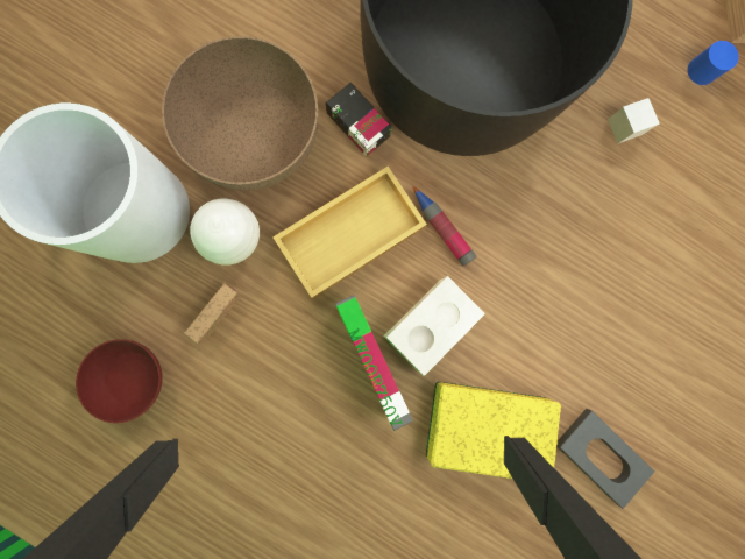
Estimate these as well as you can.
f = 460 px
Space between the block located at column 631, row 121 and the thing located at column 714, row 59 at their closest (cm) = 7.2
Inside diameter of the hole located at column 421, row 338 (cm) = 2.3
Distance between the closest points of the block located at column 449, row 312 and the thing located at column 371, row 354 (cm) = 1.0
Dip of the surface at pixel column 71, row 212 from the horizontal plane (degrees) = 89
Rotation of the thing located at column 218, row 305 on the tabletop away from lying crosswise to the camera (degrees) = 53
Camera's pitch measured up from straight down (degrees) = 6
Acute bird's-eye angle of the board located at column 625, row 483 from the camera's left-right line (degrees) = 44
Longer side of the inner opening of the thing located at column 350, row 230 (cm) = 11.3
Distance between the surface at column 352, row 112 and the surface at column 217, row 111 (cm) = 12.6
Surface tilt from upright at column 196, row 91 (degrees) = 23
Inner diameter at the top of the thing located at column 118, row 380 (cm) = 6.6
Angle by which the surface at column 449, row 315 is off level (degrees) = 0
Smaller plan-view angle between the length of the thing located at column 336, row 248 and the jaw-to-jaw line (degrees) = 33
